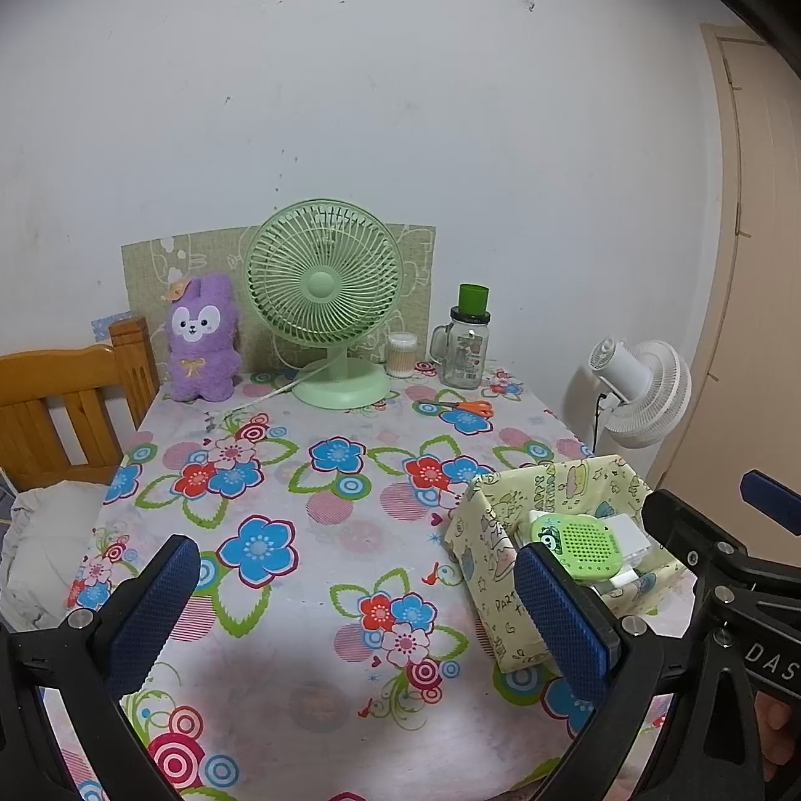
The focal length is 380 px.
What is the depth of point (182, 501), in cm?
42.9
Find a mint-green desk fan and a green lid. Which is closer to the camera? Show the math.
Mint-green desk fan: at (324, 296), depth ≈ 47.6 cm
Green lid: at (473, 300), depth ≈ 60.3 cm
Comparison: 47.6 < 60.3
Answer: mint-green desk fan
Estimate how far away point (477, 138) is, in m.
0.55
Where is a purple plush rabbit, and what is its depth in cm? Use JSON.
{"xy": [201, 339], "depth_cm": 58.9}
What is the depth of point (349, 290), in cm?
47.5
